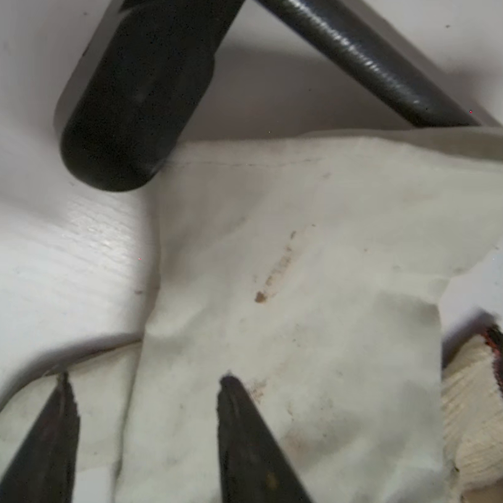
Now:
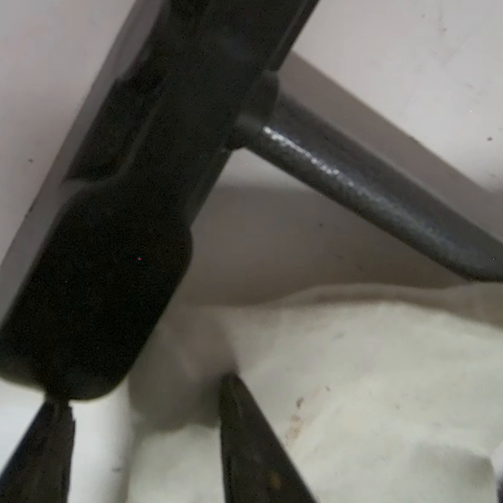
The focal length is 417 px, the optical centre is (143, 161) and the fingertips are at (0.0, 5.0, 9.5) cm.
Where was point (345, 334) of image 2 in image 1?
[331, 173]
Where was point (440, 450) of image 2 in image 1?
[397, 297]
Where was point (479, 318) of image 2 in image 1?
[432, 147]
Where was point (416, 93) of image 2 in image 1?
out of view
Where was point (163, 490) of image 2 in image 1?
[185, 295]
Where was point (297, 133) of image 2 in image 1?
out of view
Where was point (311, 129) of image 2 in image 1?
out of view
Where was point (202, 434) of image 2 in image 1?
[216, 258]
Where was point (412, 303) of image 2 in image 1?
[383, 137]
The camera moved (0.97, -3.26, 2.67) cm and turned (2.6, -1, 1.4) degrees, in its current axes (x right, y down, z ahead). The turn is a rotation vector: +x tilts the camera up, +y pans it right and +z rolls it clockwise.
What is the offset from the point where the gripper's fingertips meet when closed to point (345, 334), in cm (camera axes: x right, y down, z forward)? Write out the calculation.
In image 1: (331, 173)
Lens distortion: small
With the camera's turn undone = (331, 173) rotated by (-2.6, 1, -1.4) degrees = (341, 187)
Parallax in y = 187 − 334 = -147 px
Pixels from centre = 187 − 161 = 26 px
Depth = (focal length × move down − pixels from centre × move ahead) / parallax = (417 × (-3.26) − 26 × 2.67) / (-147) = (-1359.42 − 69.42) / (-147) = -1428.84 / (-147) = 9.7 cm
Right of the camera ≈ 4.7 cm
Down from the camera ≈ 3.8 cm
From the fingertips = (right, down, depth) − fingertips = (4.7, 3.8, 9.7) − (0.0, 5.0, 9.5) = (4.7, -1.2, 0.2) cm
Would the fingertips close on that exact spot? maybe
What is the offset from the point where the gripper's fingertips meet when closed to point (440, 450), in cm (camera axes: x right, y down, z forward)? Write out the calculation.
In image 1: (397, 297)
Lens distortion: small
With the camera's turn undone = (397, 297) rotated by (-2.6, 1, -1.4) degrees = (415, 313)
Parallax in y = 313 − 450 = -137 px
Pixels from centre = 313 − 161 = 152 px
Depth = (focal length × move down − pixels from centre × move ahead) / parallax = (417 × (-3.26) − 152 × 2.67) / (-137) = (-1359.42 − 405.84) / (-137) = -1765.26 / (-137) = 12.9 cm
Right of the camera ≈ 9.2 cm
Down from the camera ≈ 8.4 cm
From the fingertips = (right, down, depth) − fingertips = (9.2, 8.4, 12.9) − (0.0, 5.0, 9.5) = (9.2, 3.4, 3.4) cm
Would the fingertips close on that exact spot? no
